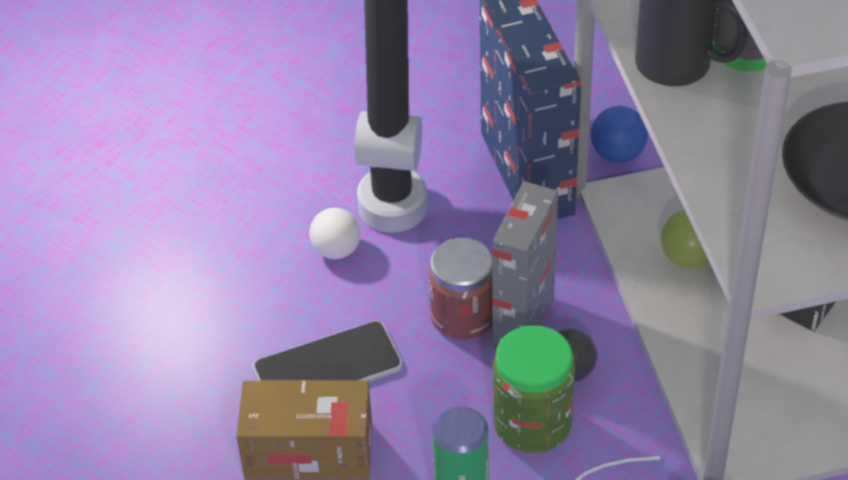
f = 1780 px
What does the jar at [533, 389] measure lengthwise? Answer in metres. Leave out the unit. 0.13
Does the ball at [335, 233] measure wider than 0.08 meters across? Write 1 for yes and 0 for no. 0
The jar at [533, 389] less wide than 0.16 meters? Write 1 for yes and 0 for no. 1
